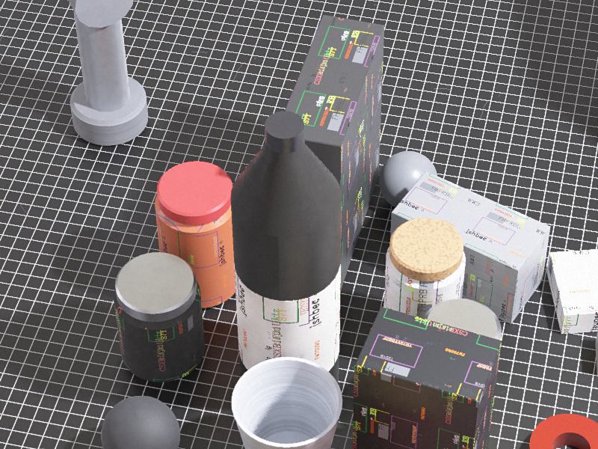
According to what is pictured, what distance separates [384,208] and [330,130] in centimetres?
22.4

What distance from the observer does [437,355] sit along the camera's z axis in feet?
4.336

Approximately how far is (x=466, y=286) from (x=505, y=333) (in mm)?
56

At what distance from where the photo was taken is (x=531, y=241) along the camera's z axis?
4.997 ft

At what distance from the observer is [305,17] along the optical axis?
1845mm

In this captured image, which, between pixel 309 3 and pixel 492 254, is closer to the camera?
pixel 492 254

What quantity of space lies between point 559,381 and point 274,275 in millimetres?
313

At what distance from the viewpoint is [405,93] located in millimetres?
1764

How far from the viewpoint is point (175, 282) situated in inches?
57.64

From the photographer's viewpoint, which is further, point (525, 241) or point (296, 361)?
point (525, 241)

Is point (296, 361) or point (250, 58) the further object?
point (250, 58)

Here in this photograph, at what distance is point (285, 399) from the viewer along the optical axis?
1.452m

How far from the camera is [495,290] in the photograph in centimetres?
153.7

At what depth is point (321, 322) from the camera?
4.636ft

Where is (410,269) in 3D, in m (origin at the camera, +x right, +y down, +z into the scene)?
(0.094, 0.037, 1.433)

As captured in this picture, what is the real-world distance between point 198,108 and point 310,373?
0.422 meters

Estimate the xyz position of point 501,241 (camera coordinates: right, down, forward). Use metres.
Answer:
(0.181, 0.015, 1.524)
